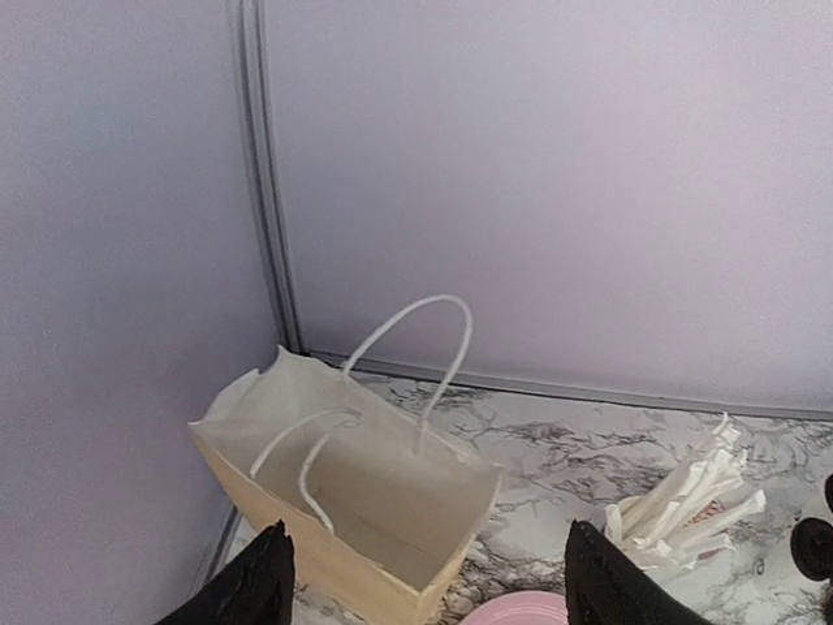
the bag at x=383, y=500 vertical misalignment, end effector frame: Down 262 mm.
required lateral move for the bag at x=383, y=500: Left.
